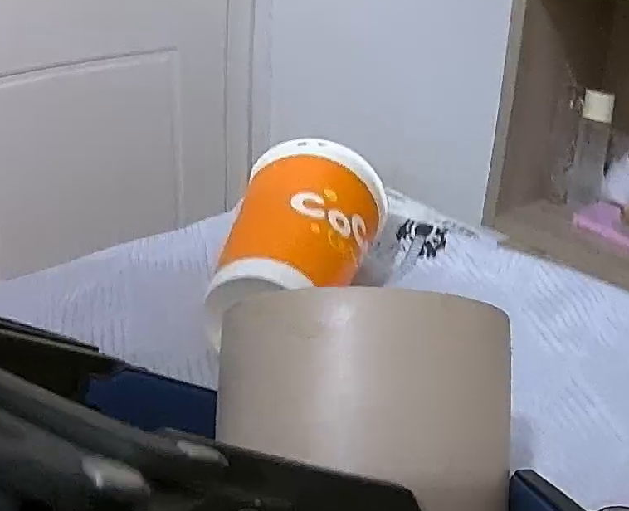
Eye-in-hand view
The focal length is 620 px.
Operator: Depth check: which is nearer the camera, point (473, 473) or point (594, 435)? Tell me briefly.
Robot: I'd say point (473, 473).
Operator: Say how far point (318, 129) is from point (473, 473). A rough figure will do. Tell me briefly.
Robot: It's about 135 centimetres.
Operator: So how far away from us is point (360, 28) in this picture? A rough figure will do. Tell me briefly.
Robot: It's about 125 centimetres away.
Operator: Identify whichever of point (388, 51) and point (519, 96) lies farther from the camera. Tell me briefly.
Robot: Point (388, 51) lies farther out.
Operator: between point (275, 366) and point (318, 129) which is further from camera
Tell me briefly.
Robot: I think point (318, 129).
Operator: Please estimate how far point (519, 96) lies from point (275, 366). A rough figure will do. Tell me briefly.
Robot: Best guess: 65 centimetres.
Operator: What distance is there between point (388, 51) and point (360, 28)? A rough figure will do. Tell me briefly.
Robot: Approximately 9 centimetres.
